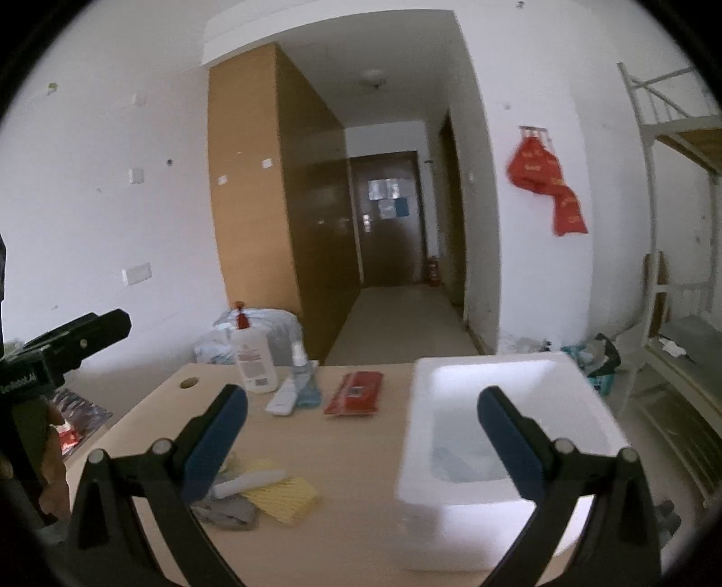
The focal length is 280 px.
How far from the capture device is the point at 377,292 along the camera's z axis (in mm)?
3937

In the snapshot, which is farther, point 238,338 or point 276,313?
point 276,313

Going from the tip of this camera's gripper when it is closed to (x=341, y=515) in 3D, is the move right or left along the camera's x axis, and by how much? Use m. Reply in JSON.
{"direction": "left", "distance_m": 0.025}

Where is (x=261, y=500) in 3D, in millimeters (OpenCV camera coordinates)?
(-125, 241, 267)

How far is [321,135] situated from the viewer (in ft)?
7.84

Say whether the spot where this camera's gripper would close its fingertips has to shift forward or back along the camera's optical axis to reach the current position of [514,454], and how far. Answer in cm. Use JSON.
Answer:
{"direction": "back", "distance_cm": 6.0}

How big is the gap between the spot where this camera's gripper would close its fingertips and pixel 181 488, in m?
0.09

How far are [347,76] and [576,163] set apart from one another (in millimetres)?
2155

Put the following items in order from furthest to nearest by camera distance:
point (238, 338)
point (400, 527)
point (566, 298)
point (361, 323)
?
point (361, 323) > point (566, 298) > point (238, 338) > point (400, 527)

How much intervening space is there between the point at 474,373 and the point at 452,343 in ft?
6.84

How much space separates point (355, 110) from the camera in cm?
288.0

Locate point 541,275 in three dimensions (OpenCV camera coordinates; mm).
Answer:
(1088, -196, 1416)

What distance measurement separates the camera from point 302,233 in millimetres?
1877

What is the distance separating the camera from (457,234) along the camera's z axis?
2565mm

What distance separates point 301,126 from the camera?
1.84 meters

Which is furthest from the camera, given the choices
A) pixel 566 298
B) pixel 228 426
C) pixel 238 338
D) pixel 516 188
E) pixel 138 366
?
pixel 566 298

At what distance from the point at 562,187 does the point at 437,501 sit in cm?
169.5

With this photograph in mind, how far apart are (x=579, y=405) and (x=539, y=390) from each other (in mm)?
74

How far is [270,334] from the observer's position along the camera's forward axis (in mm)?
1510

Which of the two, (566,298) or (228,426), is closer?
(228,426)

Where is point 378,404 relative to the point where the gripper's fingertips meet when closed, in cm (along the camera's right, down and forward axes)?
(2.9, 13.7, 34.5)

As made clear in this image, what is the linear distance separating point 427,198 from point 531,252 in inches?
103.67

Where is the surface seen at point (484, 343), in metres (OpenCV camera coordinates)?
(0.900, 0.266, 1.882)

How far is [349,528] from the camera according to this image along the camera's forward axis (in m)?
0.24

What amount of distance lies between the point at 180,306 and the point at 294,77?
1.95m

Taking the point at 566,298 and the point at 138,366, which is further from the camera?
the point at 566,298

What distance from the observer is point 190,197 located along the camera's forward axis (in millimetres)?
1429
